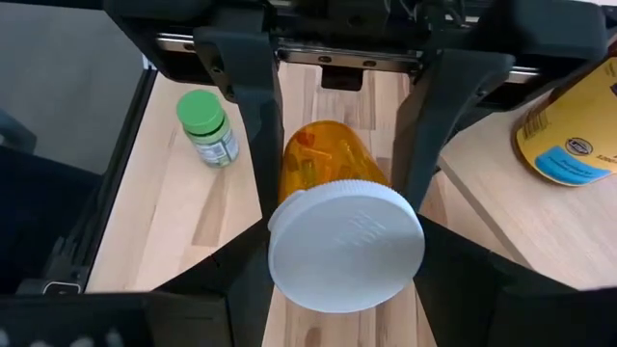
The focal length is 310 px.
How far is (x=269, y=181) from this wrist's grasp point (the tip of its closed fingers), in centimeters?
4.3

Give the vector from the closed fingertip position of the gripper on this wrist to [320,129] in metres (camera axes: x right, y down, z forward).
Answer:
(-0.008, -0.038, 0.027)

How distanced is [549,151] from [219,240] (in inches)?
12.79

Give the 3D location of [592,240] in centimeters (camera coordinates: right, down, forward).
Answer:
(20.5, 4.9, 22.9)

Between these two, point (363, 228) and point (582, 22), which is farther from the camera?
point (582, 22)

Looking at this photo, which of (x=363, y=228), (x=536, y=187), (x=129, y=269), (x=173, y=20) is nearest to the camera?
(x=363, y=228)

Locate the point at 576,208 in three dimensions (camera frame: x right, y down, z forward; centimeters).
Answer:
(20.0, 2.7, 23.8)

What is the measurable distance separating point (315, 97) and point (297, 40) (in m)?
0.331

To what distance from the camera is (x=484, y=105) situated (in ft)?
0.465

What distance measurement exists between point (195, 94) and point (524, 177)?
0.313m

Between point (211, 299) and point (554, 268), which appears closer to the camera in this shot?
point (211, 299)

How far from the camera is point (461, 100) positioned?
0.405 ft

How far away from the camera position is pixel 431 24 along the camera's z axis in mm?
129

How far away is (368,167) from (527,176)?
199mm

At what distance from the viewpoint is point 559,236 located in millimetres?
230

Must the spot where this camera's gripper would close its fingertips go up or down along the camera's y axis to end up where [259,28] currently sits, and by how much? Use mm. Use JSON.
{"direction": "up", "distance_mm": 70}

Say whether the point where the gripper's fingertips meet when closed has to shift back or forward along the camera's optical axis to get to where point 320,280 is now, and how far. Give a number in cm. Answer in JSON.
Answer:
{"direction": "back", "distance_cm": 1.9}

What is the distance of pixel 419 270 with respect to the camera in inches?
3.60

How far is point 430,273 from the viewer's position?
0.282ft

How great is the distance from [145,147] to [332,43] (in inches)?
14.20

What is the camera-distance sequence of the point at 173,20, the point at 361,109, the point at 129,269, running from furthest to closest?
the point at 361,109 → the point at 129,269 → the point at 173,20

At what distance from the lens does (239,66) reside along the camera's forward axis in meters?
0.120

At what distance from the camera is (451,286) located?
7.4 cm

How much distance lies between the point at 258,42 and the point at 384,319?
12.53 inches

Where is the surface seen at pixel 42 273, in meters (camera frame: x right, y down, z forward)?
(-0.264, 0.096, 0.302)

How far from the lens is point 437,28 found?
0.423 ft

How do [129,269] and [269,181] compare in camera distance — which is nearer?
[269,181]
